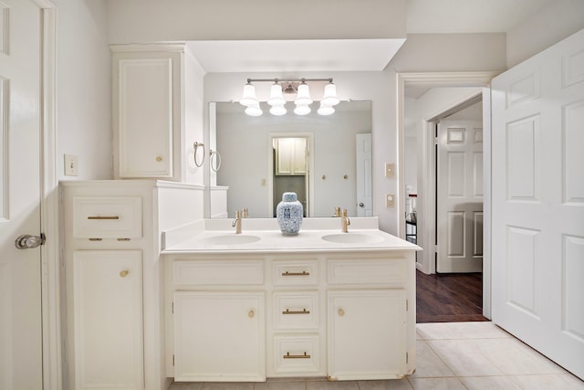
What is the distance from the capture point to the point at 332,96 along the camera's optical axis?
1.94 metres

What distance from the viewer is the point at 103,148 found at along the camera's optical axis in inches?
64.7

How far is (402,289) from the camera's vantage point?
1.43m

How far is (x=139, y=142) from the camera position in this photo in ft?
5.54

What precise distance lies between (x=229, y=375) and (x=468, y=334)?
1.75 metres

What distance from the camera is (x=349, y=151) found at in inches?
80.0

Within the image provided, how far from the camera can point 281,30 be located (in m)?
1.66

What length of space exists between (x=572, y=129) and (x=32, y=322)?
3.00m

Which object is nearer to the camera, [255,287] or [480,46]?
[255,287]

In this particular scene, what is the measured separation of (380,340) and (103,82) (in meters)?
2.21

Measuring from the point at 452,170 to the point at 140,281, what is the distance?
351 cm

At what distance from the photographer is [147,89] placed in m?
1.68

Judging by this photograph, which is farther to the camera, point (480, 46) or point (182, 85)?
point (480, 46)

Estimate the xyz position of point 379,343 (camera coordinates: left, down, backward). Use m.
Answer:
(-0.47, 0.80, -1.43)

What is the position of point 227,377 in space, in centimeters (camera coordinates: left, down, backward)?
(34, 97, -142)

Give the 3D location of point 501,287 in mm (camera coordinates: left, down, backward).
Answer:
(-1594, 702, -2027)

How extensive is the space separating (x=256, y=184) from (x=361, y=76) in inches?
45.2

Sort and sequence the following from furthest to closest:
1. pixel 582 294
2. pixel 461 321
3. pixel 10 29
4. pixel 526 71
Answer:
pixel 461 321 > pixel 526 71 > pixel 582 294 > pixel 10 29

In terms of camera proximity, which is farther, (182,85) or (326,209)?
(326,209)

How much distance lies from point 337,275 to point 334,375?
54 centimetres

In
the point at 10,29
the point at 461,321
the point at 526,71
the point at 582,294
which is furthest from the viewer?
the point at 461,321

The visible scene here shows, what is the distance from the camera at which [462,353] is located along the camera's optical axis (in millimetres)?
1768

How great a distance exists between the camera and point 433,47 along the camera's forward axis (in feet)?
6.76
